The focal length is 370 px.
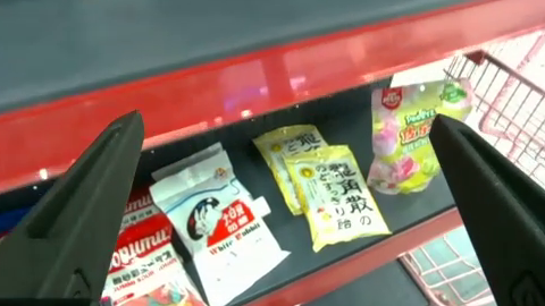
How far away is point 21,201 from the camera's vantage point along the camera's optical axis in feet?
1.923

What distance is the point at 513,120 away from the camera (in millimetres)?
640

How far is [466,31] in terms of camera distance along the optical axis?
0.306m

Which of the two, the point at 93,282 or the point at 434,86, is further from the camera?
the point at 434,86

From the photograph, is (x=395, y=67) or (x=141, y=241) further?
(x=141, y=241)

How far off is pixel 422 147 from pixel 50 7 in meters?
0.552

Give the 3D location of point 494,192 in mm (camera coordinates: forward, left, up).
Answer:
(98, -57, -10)

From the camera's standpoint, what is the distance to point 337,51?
10.25 inches

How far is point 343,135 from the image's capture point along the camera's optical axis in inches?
29.92

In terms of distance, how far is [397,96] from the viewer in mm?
578

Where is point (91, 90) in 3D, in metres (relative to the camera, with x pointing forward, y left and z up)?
(0.208, 0.103, 0.036)

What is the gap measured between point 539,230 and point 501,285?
20 millimetres

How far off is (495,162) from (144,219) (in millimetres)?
546

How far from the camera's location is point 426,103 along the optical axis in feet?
1.922

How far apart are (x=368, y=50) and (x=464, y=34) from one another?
0.098 m

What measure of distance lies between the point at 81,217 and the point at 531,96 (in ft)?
2.357

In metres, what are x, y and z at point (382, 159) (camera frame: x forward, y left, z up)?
(0.629, -0.183, -0.010)

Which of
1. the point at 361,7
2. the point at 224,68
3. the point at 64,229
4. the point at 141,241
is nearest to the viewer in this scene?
the point at 64,229

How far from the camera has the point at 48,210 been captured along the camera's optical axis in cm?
8.6

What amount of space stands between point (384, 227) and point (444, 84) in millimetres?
248

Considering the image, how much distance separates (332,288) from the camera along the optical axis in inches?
23.99

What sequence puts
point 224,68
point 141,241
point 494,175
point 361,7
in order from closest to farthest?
point 494,175 → point 224,68 → point 361,7 → point 141,241

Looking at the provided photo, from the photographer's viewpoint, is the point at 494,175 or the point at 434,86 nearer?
the point at 494,175
